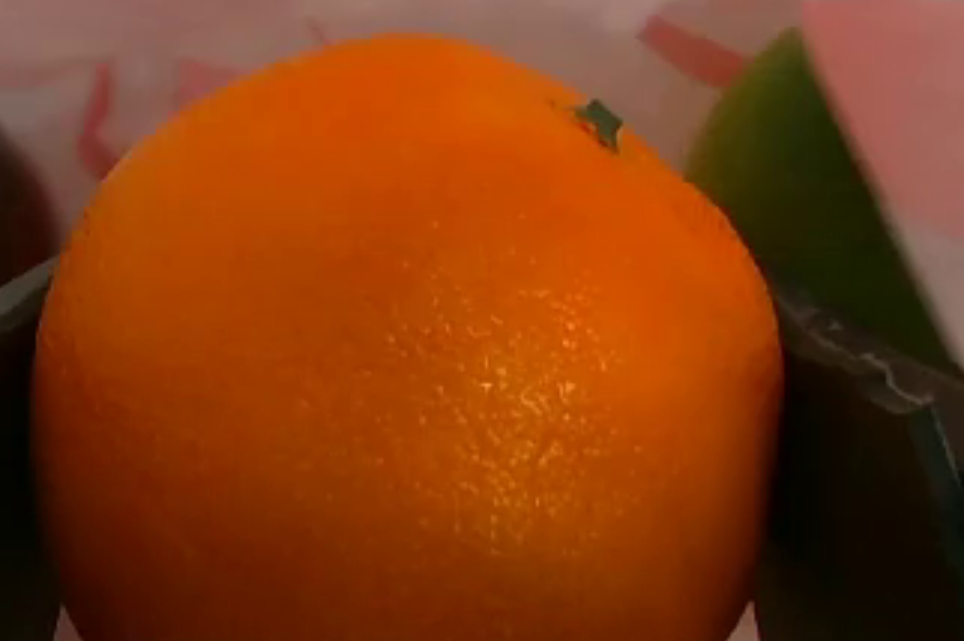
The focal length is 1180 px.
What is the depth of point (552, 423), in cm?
9.2
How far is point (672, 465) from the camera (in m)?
0.095
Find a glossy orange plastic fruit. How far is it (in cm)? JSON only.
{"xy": [408, 375], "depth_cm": 9.2}
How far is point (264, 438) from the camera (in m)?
0.092
